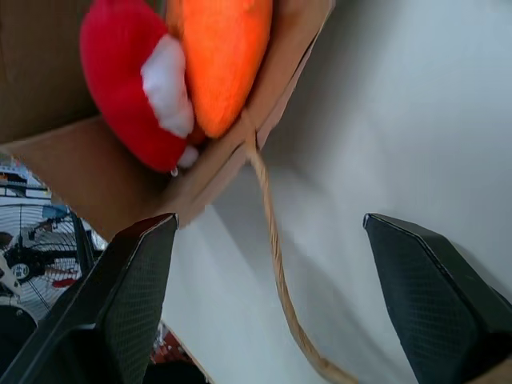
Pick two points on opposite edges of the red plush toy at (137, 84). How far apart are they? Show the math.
Physical size: about 4.2 cm
Edge pixels: (91, 92), (183, 77)
Apparent size = sqrt((183 - 91)^2 + (92 - 77)^2) = 93 px
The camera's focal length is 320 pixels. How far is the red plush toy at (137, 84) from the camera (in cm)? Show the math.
Depth = focal length * physical size / apparent size = 320 * 4.2 / 93 = 14.5 cm
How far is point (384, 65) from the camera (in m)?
0.108
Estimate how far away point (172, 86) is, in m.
0.135
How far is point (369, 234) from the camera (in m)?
0.096
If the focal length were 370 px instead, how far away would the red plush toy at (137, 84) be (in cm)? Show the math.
Depth = focal length * physical size / apparent size = 370 * 4.2 / 93 = 16.7 cm
